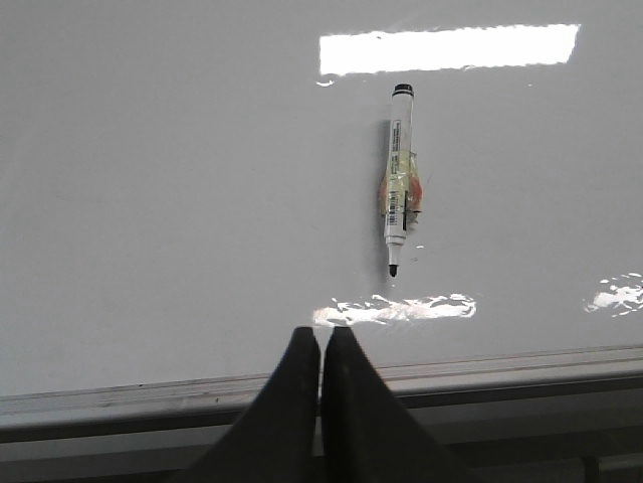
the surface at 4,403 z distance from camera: 0.303 metres.
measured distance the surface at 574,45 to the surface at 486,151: 0.122 metres.
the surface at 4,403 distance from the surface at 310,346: 0.287 metres.
